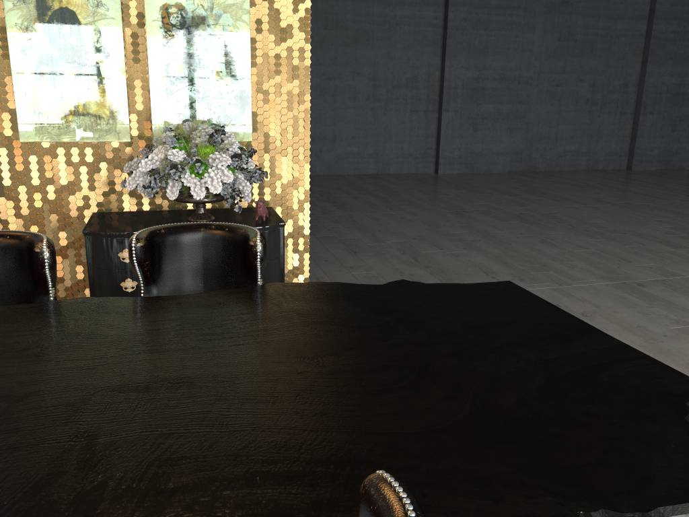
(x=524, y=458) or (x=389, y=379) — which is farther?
(x=389, y=379)

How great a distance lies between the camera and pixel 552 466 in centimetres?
116

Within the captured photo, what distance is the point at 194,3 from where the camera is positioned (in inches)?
162

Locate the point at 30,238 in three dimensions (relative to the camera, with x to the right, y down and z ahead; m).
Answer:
(-1.11, -0.05, 2.12)

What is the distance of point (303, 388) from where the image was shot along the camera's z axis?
1434 millimetres

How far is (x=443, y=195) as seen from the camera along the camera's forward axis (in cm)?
969

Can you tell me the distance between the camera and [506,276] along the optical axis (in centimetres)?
548

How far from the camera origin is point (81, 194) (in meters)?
4.27

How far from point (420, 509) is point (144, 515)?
0.49m

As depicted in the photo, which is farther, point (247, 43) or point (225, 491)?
point (247, 43)

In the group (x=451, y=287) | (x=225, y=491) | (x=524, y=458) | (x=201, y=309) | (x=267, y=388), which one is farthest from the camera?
(x=451, y=287)

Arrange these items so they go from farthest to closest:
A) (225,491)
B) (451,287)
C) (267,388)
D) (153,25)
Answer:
1. (153,25)
2. (451,287)
3. (267,388)
4. (225,491)

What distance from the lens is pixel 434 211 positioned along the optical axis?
8416mm

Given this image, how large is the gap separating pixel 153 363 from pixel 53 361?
26 cm

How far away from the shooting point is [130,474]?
1104 millimetres

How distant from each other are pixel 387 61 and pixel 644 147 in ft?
21.0

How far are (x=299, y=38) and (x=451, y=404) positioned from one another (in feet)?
12.0

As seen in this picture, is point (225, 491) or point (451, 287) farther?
point (451, 287)

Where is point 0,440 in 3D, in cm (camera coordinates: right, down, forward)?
(-69, 38, 120)

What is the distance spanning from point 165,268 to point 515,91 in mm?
11295

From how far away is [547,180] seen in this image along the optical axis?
1171cm

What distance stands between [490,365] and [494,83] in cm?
1142

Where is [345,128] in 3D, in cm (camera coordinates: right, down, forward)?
(2, -241, 1160)
